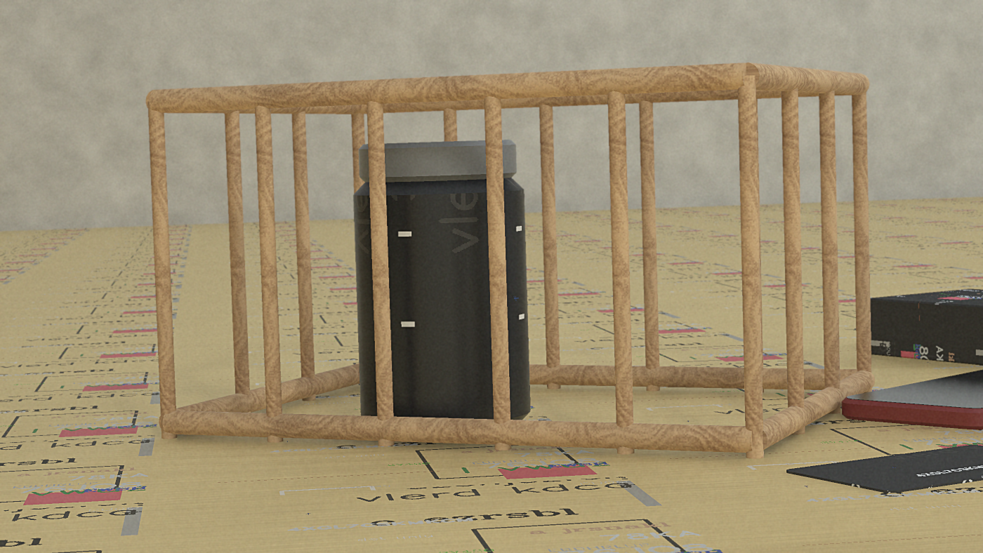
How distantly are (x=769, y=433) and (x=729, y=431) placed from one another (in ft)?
0.05

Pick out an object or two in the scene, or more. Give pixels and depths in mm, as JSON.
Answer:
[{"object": "jar", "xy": [441, 281], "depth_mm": 770}]

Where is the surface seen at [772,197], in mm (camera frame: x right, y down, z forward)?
(477, -134, 3418)

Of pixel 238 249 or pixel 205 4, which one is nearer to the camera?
pixel 238 249

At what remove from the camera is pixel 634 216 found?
3.04 meters

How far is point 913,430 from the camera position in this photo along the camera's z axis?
2.499 ft

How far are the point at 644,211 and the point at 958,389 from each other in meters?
0.17

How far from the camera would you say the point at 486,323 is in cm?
77.6

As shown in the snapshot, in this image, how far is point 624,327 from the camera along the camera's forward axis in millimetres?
722

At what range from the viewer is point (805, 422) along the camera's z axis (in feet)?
2.48

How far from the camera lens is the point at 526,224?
9.329 feet

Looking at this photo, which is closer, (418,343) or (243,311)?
(418,343)

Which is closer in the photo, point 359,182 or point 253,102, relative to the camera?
point 253,102

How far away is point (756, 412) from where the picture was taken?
0.70 metres

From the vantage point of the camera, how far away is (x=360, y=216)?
0.79 metres

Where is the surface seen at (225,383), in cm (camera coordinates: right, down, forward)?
(-13.1, 5.3, 98.8)

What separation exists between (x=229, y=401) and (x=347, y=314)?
54.6 cm

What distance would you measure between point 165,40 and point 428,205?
2566mm
